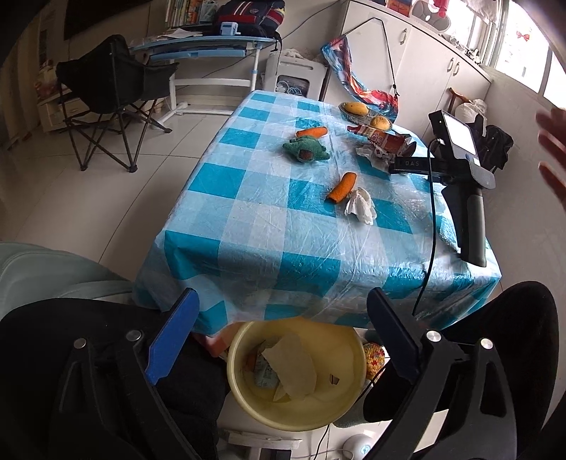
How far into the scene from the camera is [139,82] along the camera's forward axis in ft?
2.046

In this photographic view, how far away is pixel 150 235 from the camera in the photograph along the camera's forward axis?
66.0 cm

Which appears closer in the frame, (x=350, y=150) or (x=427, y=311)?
(x=427, y=311)

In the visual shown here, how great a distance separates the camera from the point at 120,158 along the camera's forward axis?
88.3 cm

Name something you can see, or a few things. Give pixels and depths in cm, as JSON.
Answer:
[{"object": "orange knitted carrot", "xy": [341, 188], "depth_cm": 24.5}, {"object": "worktop", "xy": [283, 255], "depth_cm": 18.8}, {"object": "yellow basin", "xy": [248, 357], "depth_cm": 43.4}, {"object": "green knitted toy", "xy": [306, 150], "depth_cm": 27.7}, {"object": "white crumpled tissue", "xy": [361, 207], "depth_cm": 22.5}]

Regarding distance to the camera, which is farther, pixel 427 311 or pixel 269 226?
pixel 427 311

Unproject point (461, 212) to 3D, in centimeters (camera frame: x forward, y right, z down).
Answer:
(21.6, 23.8, -2.3)

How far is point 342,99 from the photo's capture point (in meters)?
1.154

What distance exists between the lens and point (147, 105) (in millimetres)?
1063

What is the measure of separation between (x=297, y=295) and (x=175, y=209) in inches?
6.02

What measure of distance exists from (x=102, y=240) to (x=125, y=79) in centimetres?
65.0

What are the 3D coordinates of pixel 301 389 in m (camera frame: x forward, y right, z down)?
(0.388, 0.044, 0.353)

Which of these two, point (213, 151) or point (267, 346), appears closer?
point (213, 151)

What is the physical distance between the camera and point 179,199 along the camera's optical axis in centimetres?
20.8

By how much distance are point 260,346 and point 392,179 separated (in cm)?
42.9

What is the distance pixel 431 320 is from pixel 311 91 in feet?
4.292

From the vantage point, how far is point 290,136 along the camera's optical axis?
34.1 cm

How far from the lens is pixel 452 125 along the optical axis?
0.666 feet
